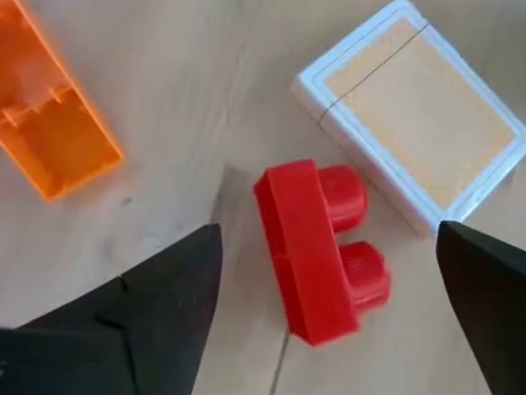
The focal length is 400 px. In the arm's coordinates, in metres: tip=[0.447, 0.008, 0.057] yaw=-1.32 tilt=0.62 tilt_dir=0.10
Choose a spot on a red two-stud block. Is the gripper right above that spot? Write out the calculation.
Red two-stud block: at (332, 276)
Going straight down, the gripper lands at: (321, 253)
Error right in the image ≈ 0.004 m
Error up in the image ≈ -0.008 m
Image right, in the arm's axes = (cos(yaw), sin(yaw)) = (cos(-1.32), sin(-1.32)) = (0.248, -0.969)
Image up, in the arm's axes = (-sin(yaw), cos(yaw)) = (0.969, 0.248)
Move = error right · image right + error up · image up = 0.004 · (0.248, -0.969) + (-0.008) · (0.969, 0.248) = (-0.007, -0.006) m
Target = tip + move = (0.447, 0.008) + (-0.007, -0.006) = (0.440, 0.002) m
Length of the move = √((-0.007)² + (-0.006)²) = 0.009 m
Lined up (within 0.02 m)? 0.009 < 0.02, so yes
